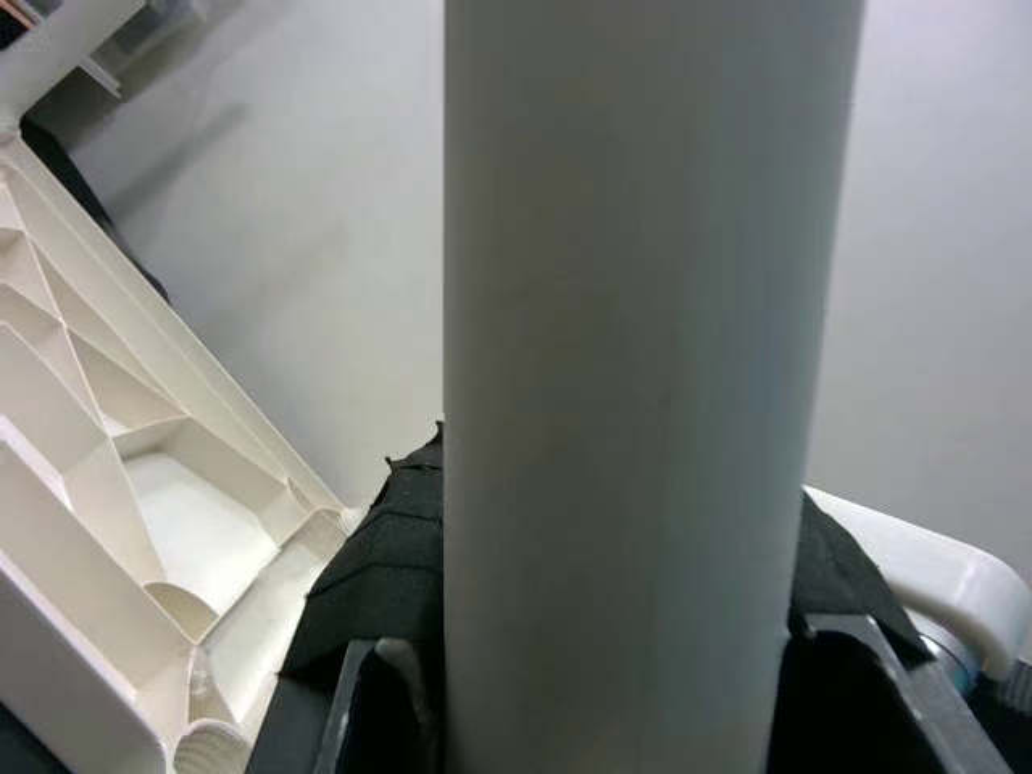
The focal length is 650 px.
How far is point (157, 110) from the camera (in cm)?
73.3
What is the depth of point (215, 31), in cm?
73.9
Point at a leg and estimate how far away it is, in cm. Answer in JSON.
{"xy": [645, 389], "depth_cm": 5.8}
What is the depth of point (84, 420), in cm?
33.7
